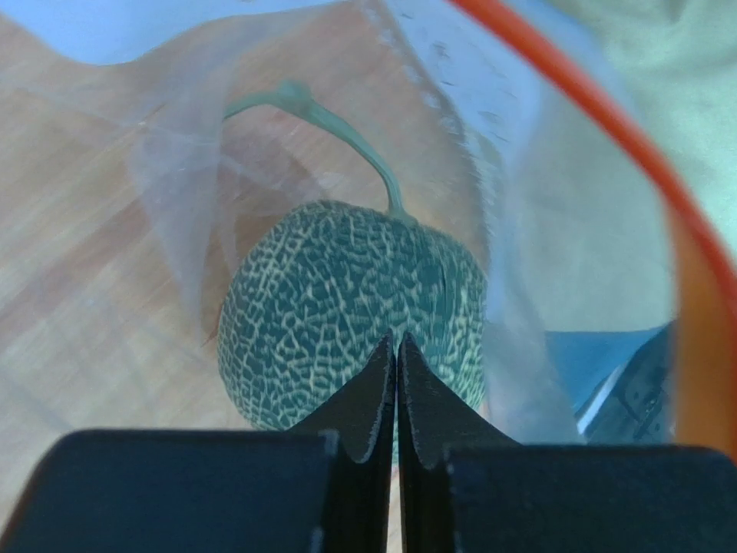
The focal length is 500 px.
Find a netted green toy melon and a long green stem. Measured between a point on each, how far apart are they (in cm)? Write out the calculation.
Netted green toy melon: at (350, 273), depth ≈ 16.9 cm
Long green stem: at (292, 98), depth ≈ 27.0 cm
Difference in the image plane ≈ 10.5 cm
Depth difference = 27.0 − 16.9 = 10.1 cm
Straight-line distance = √(difference in the image plane² + depth difference²) = √(10.5² + 10.1²) = 14.6 cm
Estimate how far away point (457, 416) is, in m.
0.088
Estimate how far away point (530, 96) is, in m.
0.264
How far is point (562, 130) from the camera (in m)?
0.263
